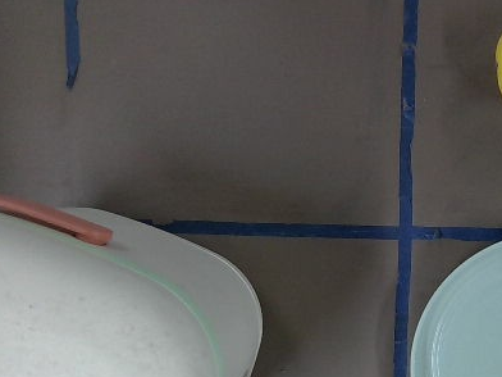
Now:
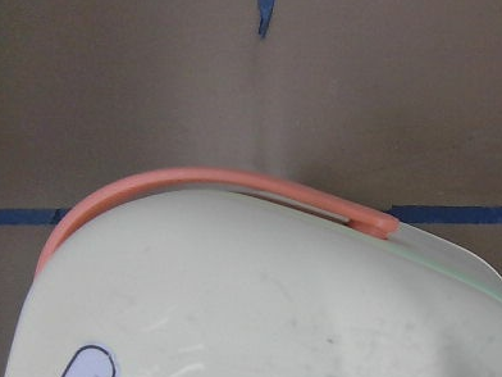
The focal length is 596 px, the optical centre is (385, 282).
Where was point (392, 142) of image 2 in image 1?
[172, 173]
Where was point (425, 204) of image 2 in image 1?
[198, 220]
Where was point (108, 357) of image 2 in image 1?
out of view
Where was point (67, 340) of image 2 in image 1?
out of view
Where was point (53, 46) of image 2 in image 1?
out of view
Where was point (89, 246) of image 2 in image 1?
out of view
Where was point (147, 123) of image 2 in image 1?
out of view
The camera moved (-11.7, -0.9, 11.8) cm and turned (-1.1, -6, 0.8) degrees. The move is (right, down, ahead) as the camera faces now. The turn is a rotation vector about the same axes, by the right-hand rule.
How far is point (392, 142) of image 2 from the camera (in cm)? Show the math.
Same point in image 1: (172, 173)
Lens distortion: small
Corrected for the turn = (172, 173) rotated by (1.1, 6, -0.8) degrees = (238, 167)
Shift in x = 238 - 392 = -154 px
Pixels from centre = 238 - 385 = -147 px
Depth = (focal length * move right - pixels from centre * move ahead) / shift = (596 * (-11.7) - (-147) * 11.8) / (-154) = (-6973.2 - (-1734.6)) / (-154) = -5238.6 / (-154) = 34.0 cm
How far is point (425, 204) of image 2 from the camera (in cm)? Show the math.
Same point in image 1: (198, 220)
Lens distortion: small
Corrected for the turn = (198, 220) rotated by (1.1, 6, -0.8) degrees = (263, 212)
Shift in x = 263 - 425 = -162 px
Pixels from centre = 263 - 385 = -122 px
Depth = (focal length * move right - pixels from centre * move ahead) / shift = (596 * (-11.7) - (-122) * 11.8) / (-162) = (-6973.2 - (-1439.6)) / (-162) = -5533.6 / (-162) = 34.2 cm
